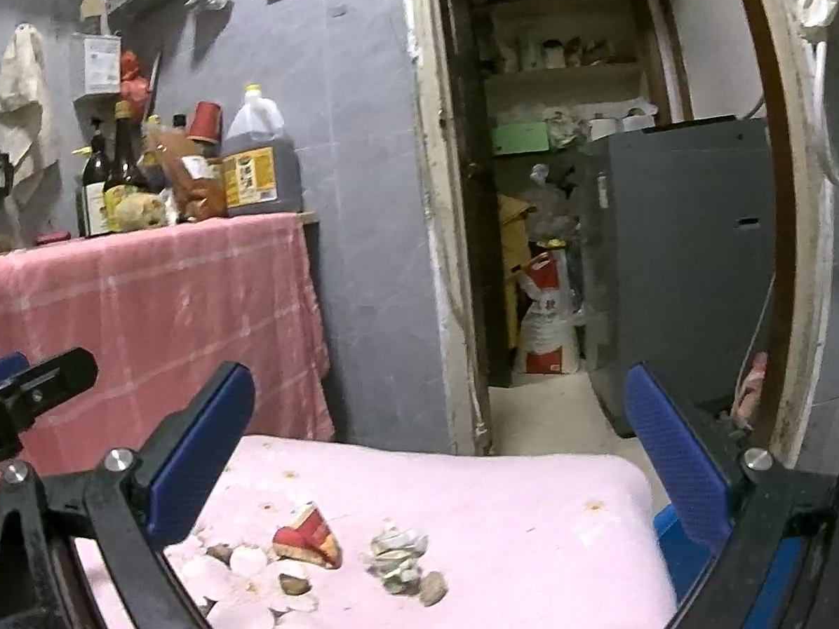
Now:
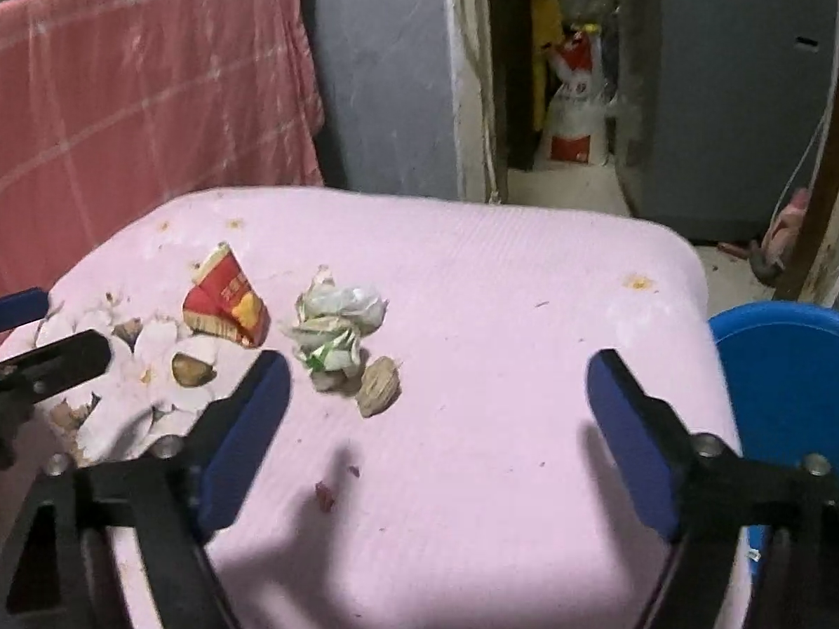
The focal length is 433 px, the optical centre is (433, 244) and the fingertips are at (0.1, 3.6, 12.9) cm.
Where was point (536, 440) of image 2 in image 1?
[537, 607]
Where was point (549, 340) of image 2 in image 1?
[538, 550]
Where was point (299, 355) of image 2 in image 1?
[372, 572]
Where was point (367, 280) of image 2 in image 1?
[410, 521]
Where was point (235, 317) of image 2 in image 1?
[322, 550]
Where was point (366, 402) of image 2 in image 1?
[427, 598]
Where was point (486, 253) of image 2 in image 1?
[491, 497]
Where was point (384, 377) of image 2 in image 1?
[436, 583]
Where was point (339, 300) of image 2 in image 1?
[401, 540]
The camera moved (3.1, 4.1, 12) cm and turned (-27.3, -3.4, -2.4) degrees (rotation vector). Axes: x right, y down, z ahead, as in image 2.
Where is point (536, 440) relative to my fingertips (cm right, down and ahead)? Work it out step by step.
Match in image 1: (537, 607)
Lens distortion: too large to triangulate
Estimated depth ≈ 14.0 cm
Right of the camera ≈ 3.7 cm
Down from the camera ≈ 7.0 cm
Offset = (right, down, depth) - fingertips = (3.7, 7.0, 14.0) - (0.1, 3.6, 12.9) = (3.6, 3.4, 1.1) cm
Is that point where the fingertips would close? no
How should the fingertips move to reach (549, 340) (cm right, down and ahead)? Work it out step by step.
Match in image 1: (538, 550)
Lens distortion: too large to triangulate
Estimated depth ≈ 18.0 cm
Right of the camera ≈ 5.0 cm
Down from the camera ≈ 4.2 cm
Offset = (right, down, depth) - fingertips = (5.0, 4.2, 18.0) - (0.1, 3.6, 12.9) = (4.9, 0.6, 5.1) cm
Is that point where the fingertips would close? no
